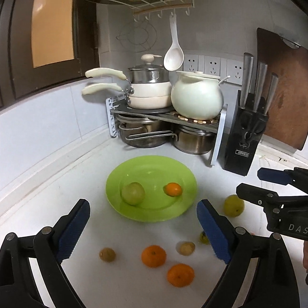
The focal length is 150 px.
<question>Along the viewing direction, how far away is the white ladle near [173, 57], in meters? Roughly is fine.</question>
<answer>0.40 meters</answer>
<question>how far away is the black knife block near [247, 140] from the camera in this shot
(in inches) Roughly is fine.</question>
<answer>13 inches</answer>
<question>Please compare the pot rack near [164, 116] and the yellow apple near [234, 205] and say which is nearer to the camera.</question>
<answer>the yellow apple</answer>
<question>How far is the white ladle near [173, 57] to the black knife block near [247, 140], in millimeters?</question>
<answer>338 millimeters</answer>
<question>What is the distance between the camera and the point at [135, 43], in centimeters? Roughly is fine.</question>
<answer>43 centimeters</answer>
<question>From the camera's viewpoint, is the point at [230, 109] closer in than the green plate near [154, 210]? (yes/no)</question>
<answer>no</answer>
